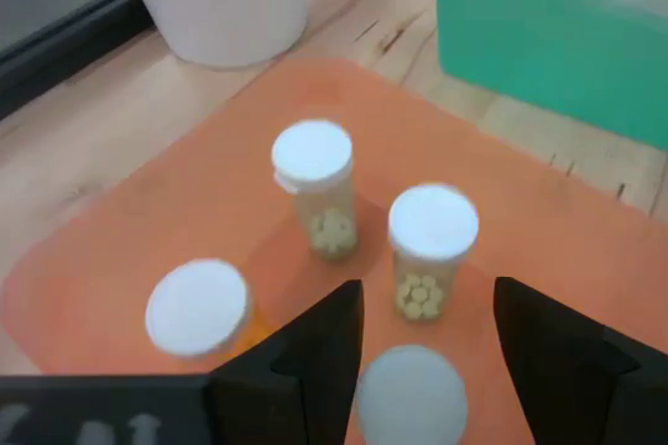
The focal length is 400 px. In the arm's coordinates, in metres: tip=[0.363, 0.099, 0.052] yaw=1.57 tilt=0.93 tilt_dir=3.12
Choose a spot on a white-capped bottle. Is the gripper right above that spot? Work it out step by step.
White-capped bottle: pixel (411, 394)
Spot straight below the gripper: (411, 357)
Gap right in the picture ≈ -0.005 m
Gap up in the picture ≈ -0.026 m
Picture right, in the arm's axes = (cos(yaw), sin(yaw)) = (cos(1.57), sin(1.57)) = (0.001, 1.000)
Picture up, in the arm's axes = (-sin(yaw), cos(yaw)) = (-1.000, 0.001)
Move = gap right · picture right + gap up · picture up = -0.005 · (0.001, 1.000) + (-0.026) · (-1.000, 0.001) = (0.026, -0.005) m
Goal = tip + move = (0.363, 0.099) + (0.026, -0.005) = (0.389, 0.094) m
Distance to move = √(0.026² + (-0.005)²) = 0.026 m
Lined up (within 0.02 m)? 0.026 ≥ 0.02, so no
